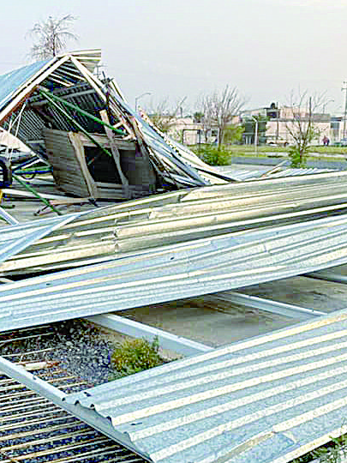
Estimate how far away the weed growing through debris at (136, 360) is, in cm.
364.5
